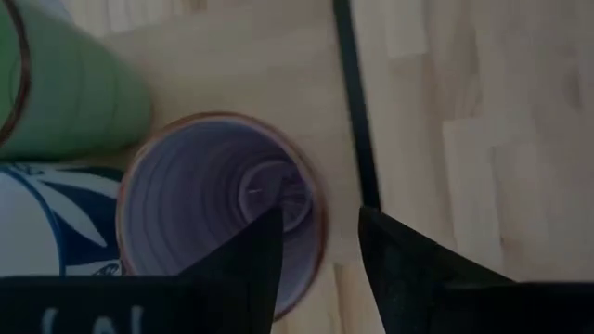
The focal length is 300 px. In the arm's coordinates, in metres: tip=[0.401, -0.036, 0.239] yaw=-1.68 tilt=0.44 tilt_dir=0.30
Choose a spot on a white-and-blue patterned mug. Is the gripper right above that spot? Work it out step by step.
White-and-blue patterned mug: pixel (58, 198)
Going straight down, the gripper lands at: (341, 206)
Error right in the image ≈ -0.118 m
Error up in the image ≈ 0.008 m
Image right, in the arm's axes = (cos(yaw), sin(yaw)) = (cos(-1.68), sin(-1.68)) = (-0.109, -0.994)
Image up, in the arm's axes = (-sin(yaw), cos(yaw)) = (0.994, -0.109)
Move = error right · image right + error up · image up = -0.118 · (-0.109, -0.994) + 0.008 · (0.994, -0.109) = (0.021, 0.116) m
Goal = tip + move = (0.401, -0.036) + (0.021, 0.116) = (0.422, 0.080) m
Distance to move = √(0.021² + 0.116²) = 0.118 m
Lined up (within 0.02 m)? 0.118 ≥ 0.02, so no
